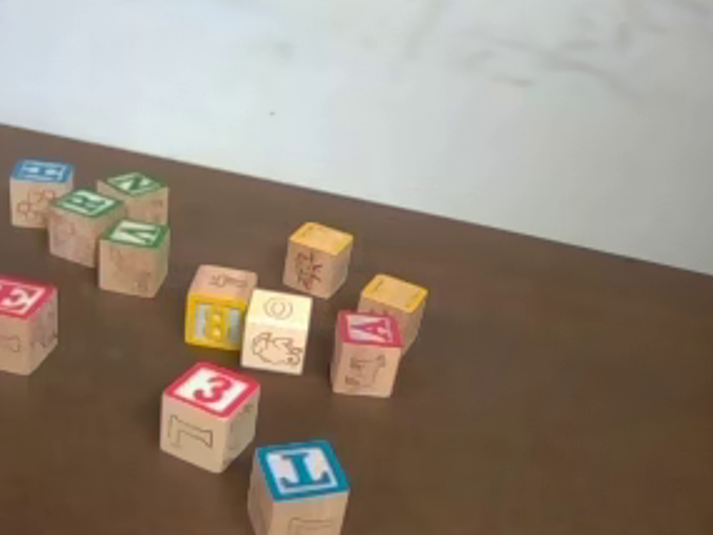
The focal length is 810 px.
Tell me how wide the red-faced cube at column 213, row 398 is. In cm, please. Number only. 3.9
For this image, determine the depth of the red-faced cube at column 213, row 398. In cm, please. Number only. 33.2
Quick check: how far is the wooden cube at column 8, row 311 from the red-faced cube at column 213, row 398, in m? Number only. 0.104
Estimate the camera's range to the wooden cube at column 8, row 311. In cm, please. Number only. 35.2
